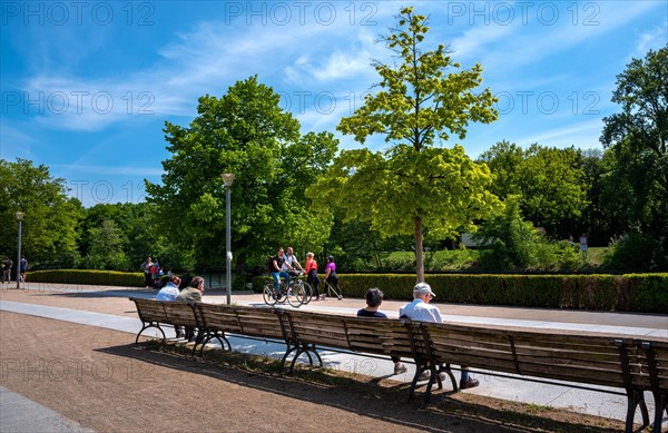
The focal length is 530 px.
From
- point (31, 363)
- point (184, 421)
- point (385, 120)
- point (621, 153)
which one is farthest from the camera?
point (621, 153)

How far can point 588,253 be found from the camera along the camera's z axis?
40.9 metres

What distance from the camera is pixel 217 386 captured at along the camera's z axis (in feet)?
22.9

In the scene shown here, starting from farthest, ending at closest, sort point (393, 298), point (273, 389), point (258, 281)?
point (258, 281) > point (393, 298) > point (273, 389)

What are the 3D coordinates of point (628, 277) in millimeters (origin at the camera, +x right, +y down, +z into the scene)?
(8376, 1742, 15031)

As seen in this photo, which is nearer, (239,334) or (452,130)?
(239,334)

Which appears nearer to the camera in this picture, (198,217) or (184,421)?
(184,421)

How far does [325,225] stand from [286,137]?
5755 millimetres

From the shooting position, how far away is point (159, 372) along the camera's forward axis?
790cm

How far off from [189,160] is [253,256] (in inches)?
239

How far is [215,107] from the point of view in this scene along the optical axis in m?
29.4

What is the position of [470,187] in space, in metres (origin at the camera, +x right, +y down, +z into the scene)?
(2.81, -0.60, 10.90)

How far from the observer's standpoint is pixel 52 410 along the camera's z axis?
233 inches

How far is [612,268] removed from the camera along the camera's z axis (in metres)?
31.9

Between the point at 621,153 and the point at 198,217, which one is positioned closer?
the point at 198,217

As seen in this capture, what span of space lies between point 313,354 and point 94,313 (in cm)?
969

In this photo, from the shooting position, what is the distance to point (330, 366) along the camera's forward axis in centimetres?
812

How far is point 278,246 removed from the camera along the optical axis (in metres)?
28.7

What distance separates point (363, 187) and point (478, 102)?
3.08 metres

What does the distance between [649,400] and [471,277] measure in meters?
12.5

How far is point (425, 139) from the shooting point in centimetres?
1150

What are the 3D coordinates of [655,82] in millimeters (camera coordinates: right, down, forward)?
(22906, -9527, 37688)

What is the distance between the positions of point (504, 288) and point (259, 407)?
43.8ft
